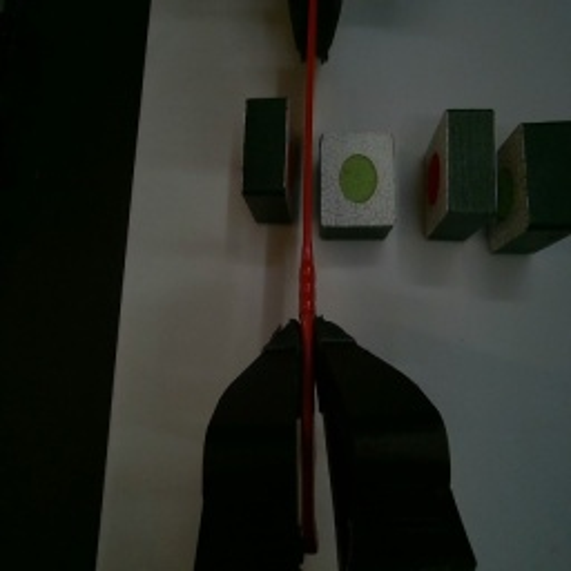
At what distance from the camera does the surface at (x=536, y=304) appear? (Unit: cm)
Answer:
14.9 cm
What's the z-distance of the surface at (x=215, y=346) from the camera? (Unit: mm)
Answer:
162 mm
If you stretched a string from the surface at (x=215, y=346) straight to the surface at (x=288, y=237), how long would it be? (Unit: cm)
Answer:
5.1 cm
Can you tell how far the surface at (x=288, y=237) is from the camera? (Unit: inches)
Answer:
6.4 in
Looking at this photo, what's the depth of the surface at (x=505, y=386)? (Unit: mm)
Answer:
146 mm
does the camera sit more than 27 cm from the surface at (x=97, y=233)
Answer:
nope
